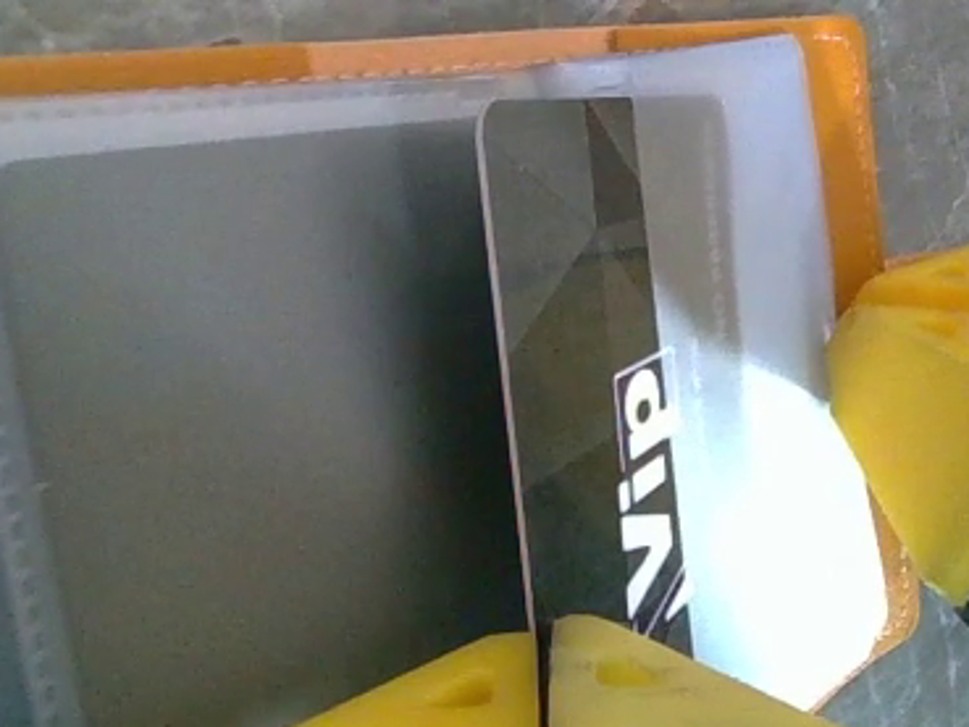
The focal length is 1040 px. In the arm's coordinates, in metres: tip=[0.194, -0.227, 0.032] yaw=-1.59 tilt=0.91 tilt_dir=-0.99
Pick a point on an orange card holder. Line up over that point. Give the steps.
Orange card holder: at (119, 74)
Going straight down, the gripper lands at: (436, 636)
Error right in the picture ~ -0.030 m
Error up in the picture ~ 0.054 m
Picture right, in the arm's axes = (cos(yaw), sin(yaw)) = (cos(-1.59), sin(-1.59)) = (-0.019, -1.000)
Picture up, in the arm's axes = (-sin(yaw), cos(yaw)) = (1.000, -0.019)
Move = error right * picture right + error up * picture up = -0.030 * (-0.019, -1.000) + 0.054 * (1.000, -0.019) = (0.055, 0.029) m
New position = tip + move = (0.194, -0.227) + (0.055, 0.029) = (0.249, -0.198) m
Distance to move = sqrt(0.055**2 + 0.029**2) = 0.062 m
Lined up already (within 0.02 m)? 0.062 >= 0.02, so no
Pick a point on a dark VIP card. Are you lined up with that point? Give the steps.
Dark VIP card: at (586, 347)
Going straight down, the gripper lands at: (436, 636)
Error right in the picture ~ 0.009 m
Error up in the picture ~ 0.029 m
Picture right, in the arm's axes = (cos(yaw), sin(yaw)) = (cos(-1.59), sin(-1.59)) = (-0.019, -1.000)
Picture up, in the arm's axes = (-sin(yaw), cos(yaw)) = (1.000, -0.019)
Move = error right * picture right + error up * picture up = 0.009 * (-0.019, -1.000) + 0.029 * (1.000, -0.019) = (0.029, -0.010) m
New position = tip + move = (0.194, -0.227) + (0.029, -0.010) = (0.223, -0.237) m
Distance to move = sqrt(0.029**2 + (-0.010)**2) = 0.031 m
Lined up (within 0.02 m)? 0.031 >= 0.02, so no
